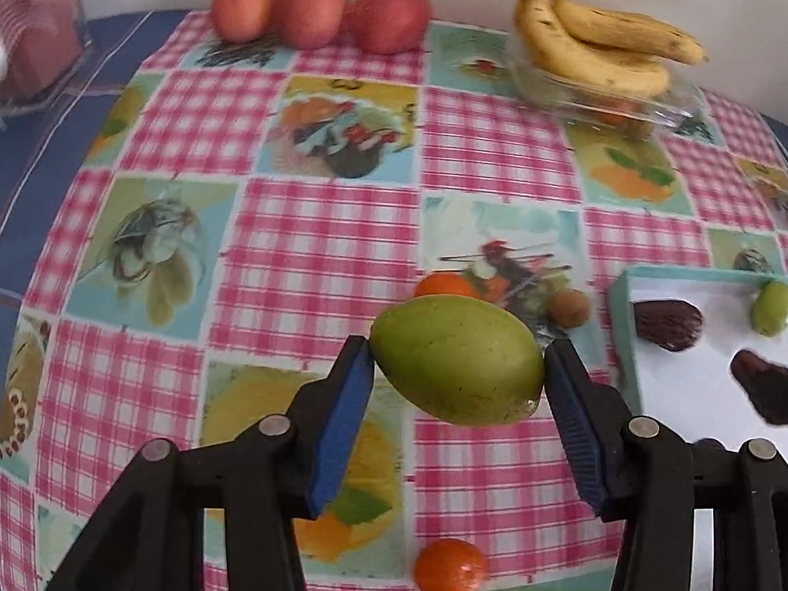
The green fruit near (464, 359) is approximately 1.9 inches in width.
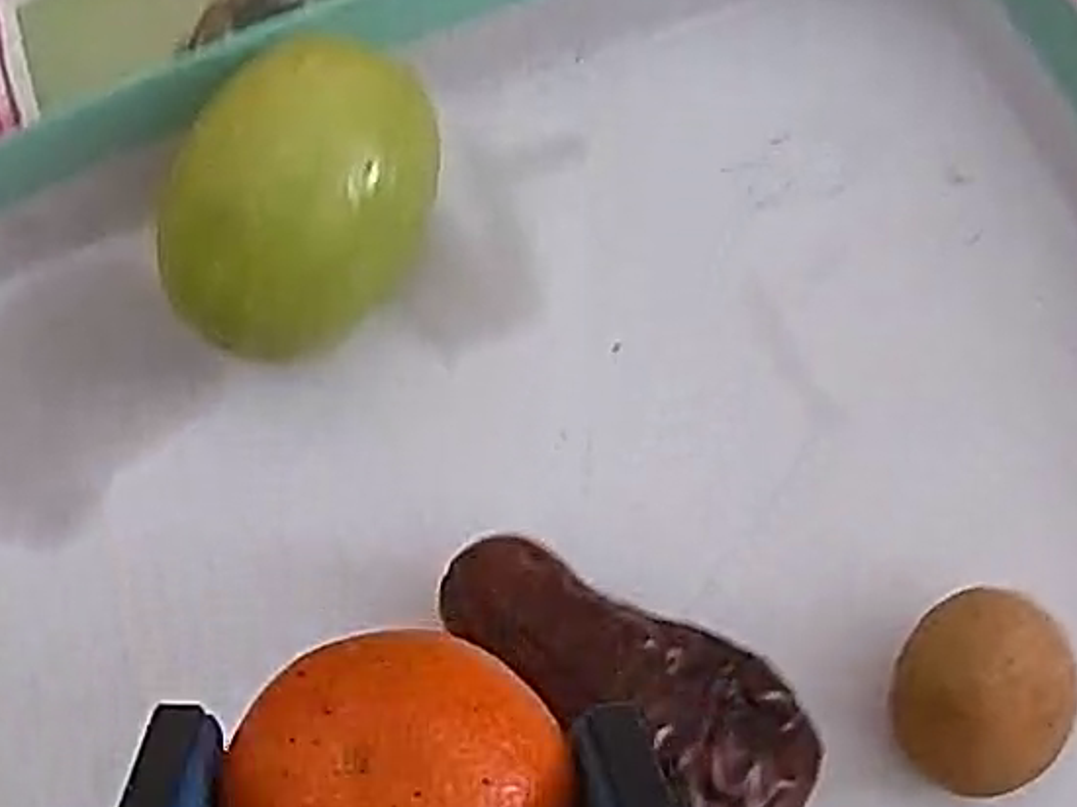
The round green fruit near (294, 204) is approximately 1.5 inches in width.
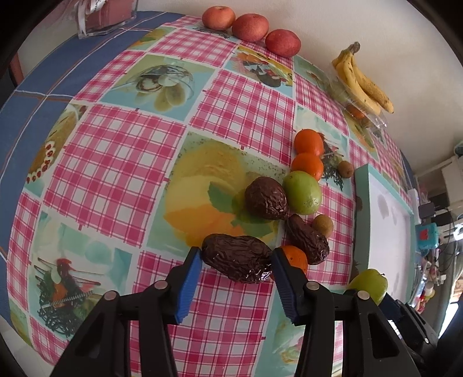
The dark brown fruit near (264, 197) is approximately 1.4 inches in width.
